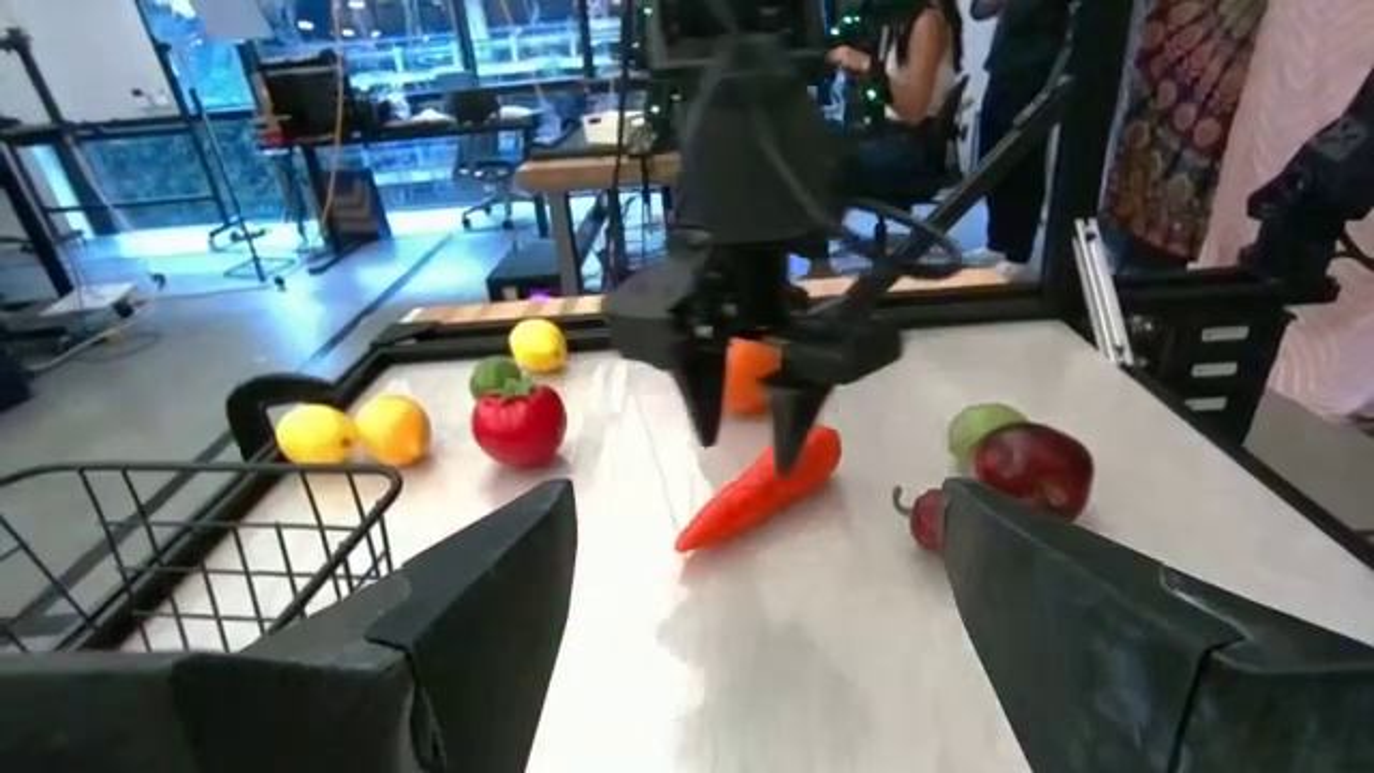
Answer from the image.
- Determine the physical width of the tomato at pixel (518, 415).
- Just about 2.7 in.
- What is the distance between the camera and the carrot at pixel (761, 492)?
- Depth: 17.7 in.
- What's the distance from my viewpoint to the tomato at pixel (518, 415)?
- I'd estimate 20.3 in.
